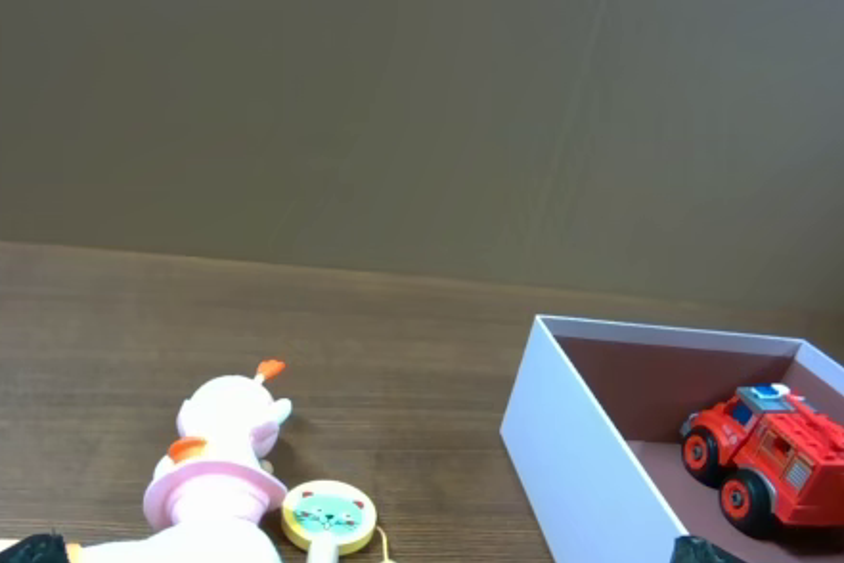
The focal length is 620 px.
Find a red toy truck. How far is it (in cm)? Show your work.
Pixel: (793, 470)
Endpoints: (737, 526), (811, 409)
Span in pixels = sqrt((811 - 737)^2 + (526 - 409)^2) = 138 px
Real span ≈ 8.0 cm
Depth = focal length * real span / span in pixels = 620 * 8.0 / 138 = 35.9 cm
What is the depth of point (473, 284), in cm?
64.3
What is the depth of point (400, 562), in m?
0.32
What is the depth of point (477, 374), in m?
0.49
